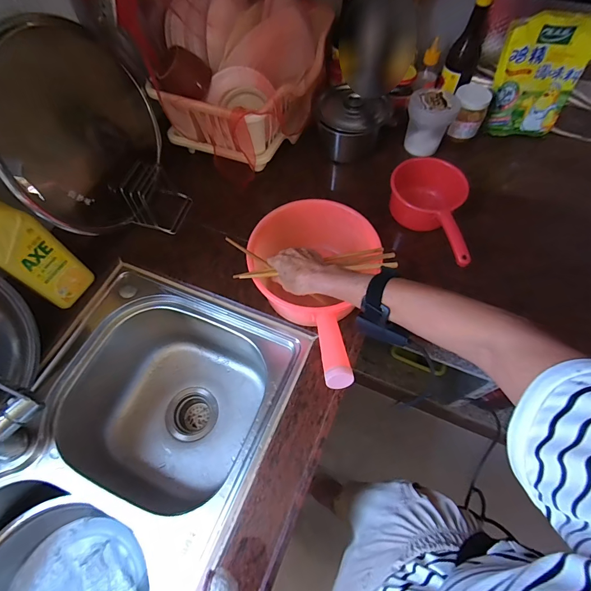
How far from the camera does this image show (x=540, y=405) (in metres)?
0.242

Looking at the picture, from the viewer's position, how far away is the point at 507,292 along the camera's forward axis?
64.7 centimetres

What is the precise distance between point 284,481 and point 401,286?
1.090ft

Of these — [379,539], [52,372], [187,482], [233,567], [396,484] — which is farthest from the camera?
[187,482]

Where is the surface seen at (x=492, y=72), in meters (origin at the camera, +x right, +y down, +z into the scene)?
(0.460, -0.523, 0.803)

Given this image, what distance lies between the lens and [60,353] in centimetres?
60.8

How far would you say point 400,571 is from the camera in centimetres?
34.4

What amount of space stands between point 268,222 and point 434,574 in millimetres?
501

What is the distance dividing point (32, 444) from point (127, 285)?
0.993ft

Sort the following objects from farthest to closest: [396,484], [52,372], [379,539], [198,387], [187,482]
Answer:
1. [198,387]
2. [187,482]
3. [52,372]
4. [396,484]
5. [379,539]

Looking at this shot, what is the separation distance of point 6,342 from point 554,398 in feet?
2.307

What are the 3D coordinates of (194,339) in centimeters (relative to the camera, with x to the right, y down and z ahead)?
(-23.4, 10.2, 79.8)

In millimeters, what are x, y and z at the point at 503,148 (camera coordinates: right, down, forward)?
(539, -380, 890)

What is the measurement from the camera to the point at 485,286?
2.105 feet

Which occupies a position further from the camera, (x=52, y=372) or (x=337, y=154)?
(x=337, y=154)

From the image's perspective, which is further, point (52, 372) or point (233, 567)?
point (52, 372)

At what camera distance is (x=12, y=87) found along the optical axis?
0.638 metres

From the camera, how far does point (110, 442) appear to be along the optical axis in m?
0.699

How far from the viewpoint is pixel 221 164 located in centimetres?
74.1

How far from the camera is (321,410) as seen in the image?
54.1cm

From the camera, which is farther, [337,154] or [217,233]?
[337,154]

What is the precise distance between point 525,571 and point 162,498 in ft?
1.873

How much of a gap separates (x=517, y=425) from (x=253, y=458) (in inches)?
15.07
